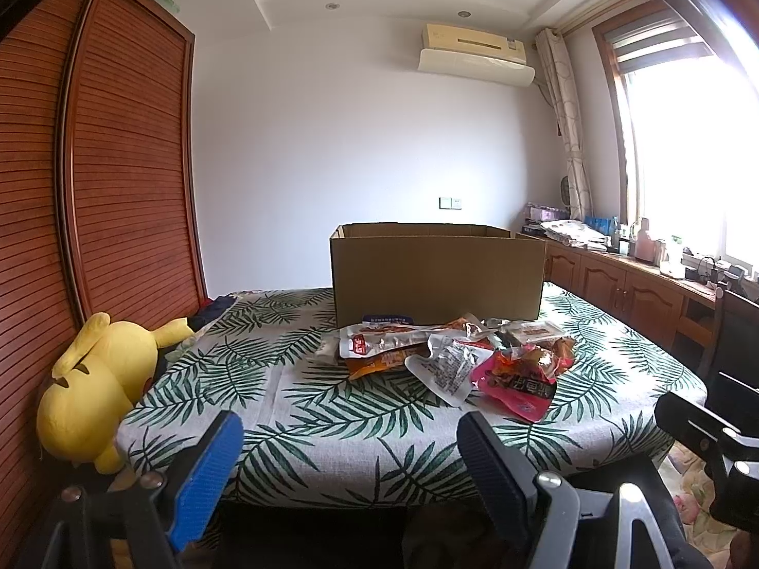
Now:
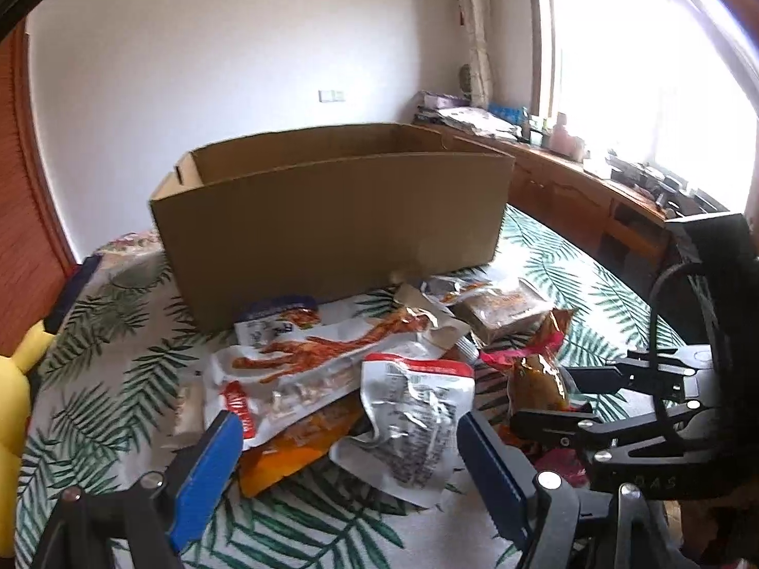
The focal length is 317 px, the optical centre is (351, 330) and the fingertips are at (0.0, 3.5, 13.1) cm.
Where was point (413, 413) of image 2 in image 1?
[453, 350]
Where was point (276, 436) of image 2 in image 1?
[376, 355]
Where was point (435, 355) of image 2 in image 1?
[474, 340]
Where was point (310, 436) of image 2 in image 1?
[395, 362]
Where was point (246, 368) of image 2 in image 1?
[367, 331]
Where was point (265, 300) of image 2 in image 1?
[382, 315]
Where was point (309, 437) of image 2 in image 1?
[394, 363]
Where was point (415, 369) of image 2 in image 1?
[460, 342]
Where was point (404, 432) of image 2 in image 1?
[445, 357]
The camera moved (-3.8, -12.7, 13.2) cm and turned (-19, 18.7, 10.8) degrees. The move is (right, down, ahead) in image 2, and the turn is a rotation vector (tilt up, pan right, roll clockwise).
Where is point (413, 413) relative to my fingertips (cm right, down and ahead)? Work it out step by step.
Same point in image 1: (453, 350)
Lens distortion: small
Corrected for the turn = (453, 350) rotated by (19, -18.7, -10.8) degrees = (340, 234)
Shift in y = 234 - 413 = -179 px
Pixels from centre = 234 - 330 = -96 px
Depth = (focal length · move down - pixels from centre · move ahead) / shift = (317 · (-12.7) - (-96) · 13.2) / (-179) = (-4025.9 - (-1267.2)) / (-179) = -2758.7 / (-179) = 15.4 cm
Right of the camera ≈ 3.2 cm
Down from the camera ≈ 4.2 cm
From the fingertips = (right, down, depth) - fingertips = (3.2, 4.2, 15.4) - (0.0, 3.5, 13.1) = (3.2, 0.7, 2.3) cm
Between the fingers? no
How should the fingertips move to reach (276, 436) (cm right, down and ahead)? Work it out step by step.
Same point in image 1: (376, 355)
Lens distortion: small
Corrected for the turn = (376, 355) rotated by (19, -18.7, -10.8) degrees = (264, 252)
Shift in y = 252 - 436 = -184 px
Pixels from centre = 252 - 330 = -78 px
Depth = (focal length · move down - pixels from centre · move ahead) / shift = (317 · (-12.7) - (-78) · 13.2) / (-184) = (-4025.9 - (-1029.6)) / (-184) = -2996.3 / (-184) = 16.3 cm
Right of the camera ≈ -4.1 cm
Down from the camera ≈ 5.8 cm
From the fingertips = (right, down, depth) - fingertips = (-4.1, 5.8, 16.3) - (0.0, 3.5, 13.1) = (-4.1, 2.3, 3.2) cm
Between the fingers? no
